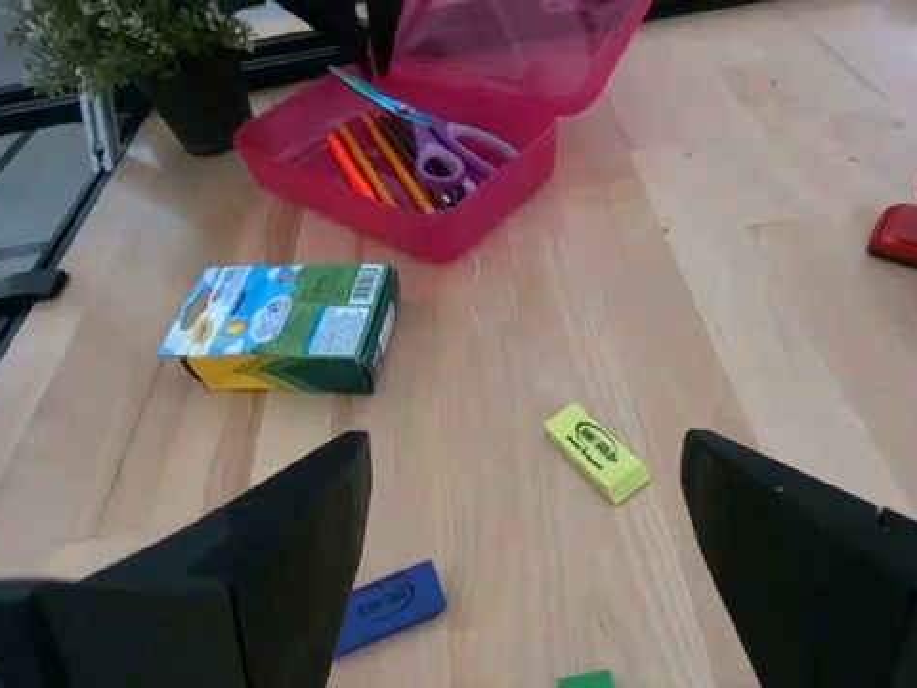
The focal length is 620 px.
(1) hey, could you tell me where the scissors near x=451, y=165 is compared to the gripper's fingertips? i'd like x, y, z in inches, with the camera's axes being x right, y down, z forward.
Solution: [-0.7, -5.5, 12.1]
